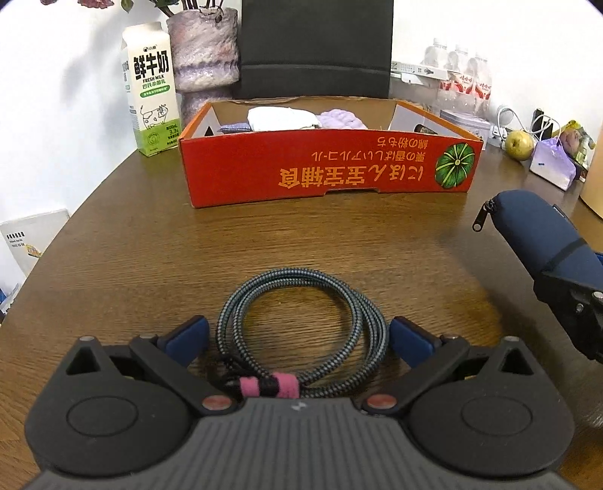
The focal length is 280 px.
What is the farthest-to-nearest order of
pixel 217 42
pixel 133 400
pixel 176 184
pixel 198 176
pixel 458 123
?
pixel 458 123
pixel 217 42
pixel 176 184
pixel 198 176
pixel 133 400

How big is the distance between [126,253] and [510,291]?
32.0cm

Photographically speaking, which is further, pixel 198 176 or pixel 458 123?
pixel 458 123

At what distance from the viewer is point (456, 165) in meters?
0.275

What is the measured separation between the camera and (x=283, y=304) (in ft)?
0.564

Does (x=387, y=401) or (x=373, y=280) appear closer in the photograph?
(x=387, y=401)

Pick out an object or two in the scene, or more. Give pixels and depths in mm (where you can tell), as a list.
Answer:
- coiled cable (302, 332)
- pink strap (288, 386)
- desk (339, 241): 222 mm
- red box (328, 166): 255 mm
- white cloth (281, 119): 261 mm

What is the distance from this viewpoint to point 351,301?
0.517ft

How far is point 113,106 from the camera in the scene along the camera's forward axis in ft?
1.530

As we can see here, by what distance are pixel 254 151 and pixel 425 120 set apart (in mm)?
287

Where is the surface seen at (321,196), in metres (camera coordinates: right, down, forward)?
(0.021, -0.055, 0.278)

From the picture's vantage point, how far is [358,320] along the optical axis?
14.4 centimetres

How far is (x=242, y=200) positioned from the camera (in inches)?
10.38

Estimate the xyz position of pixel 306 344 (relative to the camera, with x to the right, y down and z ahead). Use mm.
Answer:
(4, 52, 151)

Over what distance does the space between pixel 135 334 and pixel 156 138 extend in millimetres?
365

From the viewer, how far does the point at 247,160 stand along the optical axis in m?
0.237

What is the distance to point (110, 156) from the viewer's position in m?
0.539

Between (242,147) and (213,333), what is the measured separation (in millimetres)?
155
